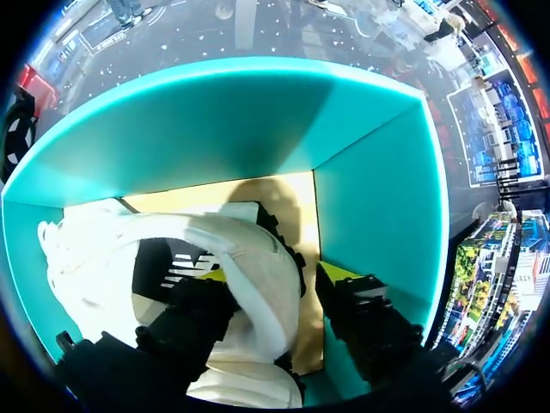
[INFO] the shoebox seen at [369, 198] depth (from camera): 3.9 inches.
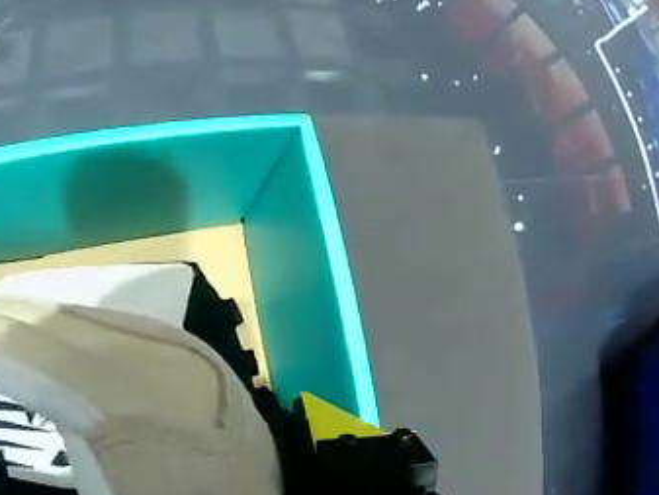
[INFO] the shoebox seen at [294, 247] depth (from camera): 8.0 inches.
